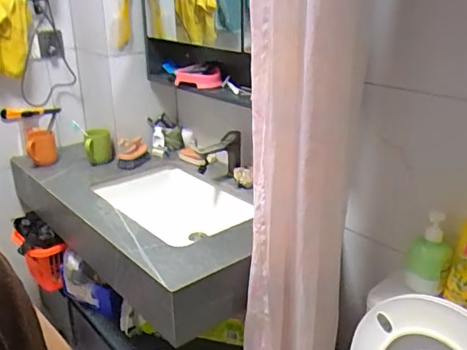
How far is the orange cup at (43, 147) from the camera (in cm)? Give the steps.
Edges: (41, 128), (41, 166)
True size ≈ 13.1 cm
Size in pixels = 166 − 128 = 38 px
Focal length ≈ 470 px
Distance from the camera = focal length × true size / size in pixels = 470 × 13.1 / 38 = 162.0 cm
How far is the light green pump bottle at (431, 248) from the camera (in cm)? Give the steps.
Edges: (441, 212), (418, 293)
True size ≈ 18.4 cm
Size in pixels = √((441 − 418)² + (293 − 212)²) = 84 px
Distance from the camera = focal length × true size / size in pixels = 470 × 18.4 / 84 = 103.0 cm
